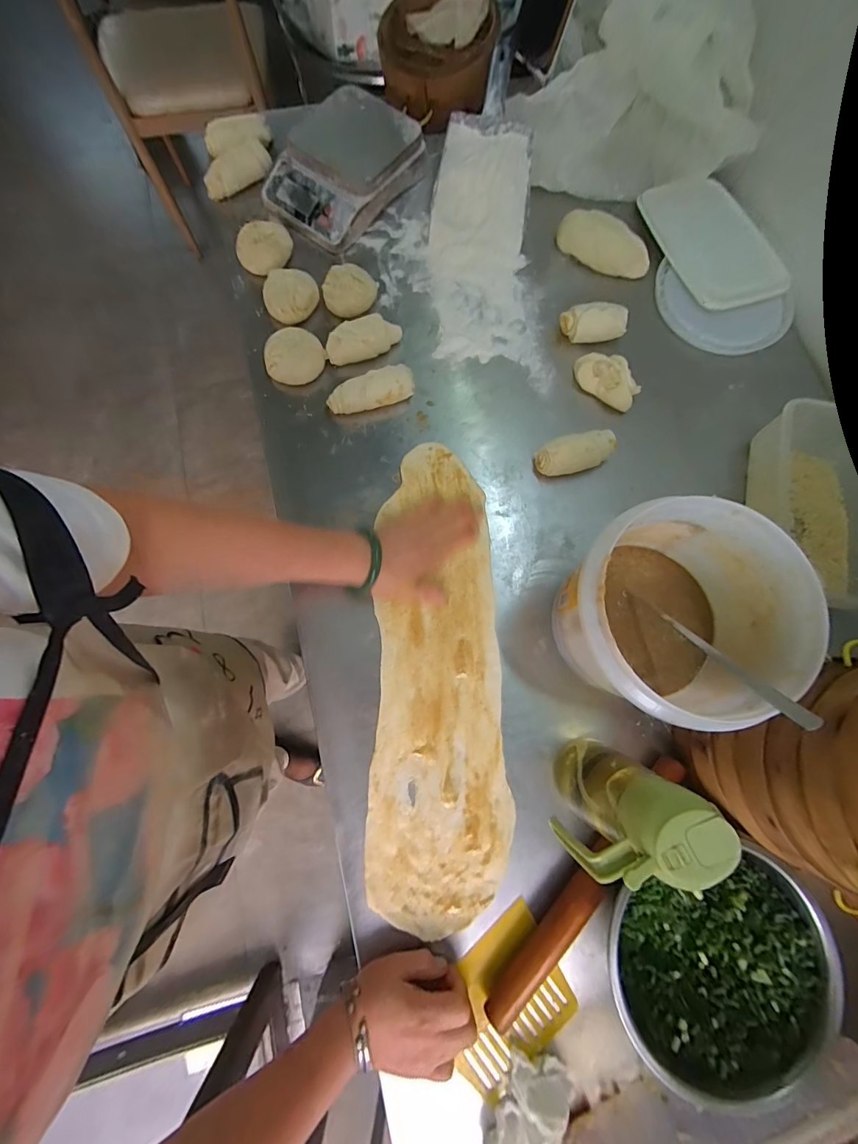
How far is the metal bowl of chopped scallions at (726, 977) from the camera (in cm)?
38.2
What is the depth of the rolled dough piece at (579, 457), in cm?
50.8
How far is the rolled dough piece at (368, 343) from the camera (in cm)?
54.0
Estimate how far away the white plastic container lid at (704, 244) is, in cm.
61.0
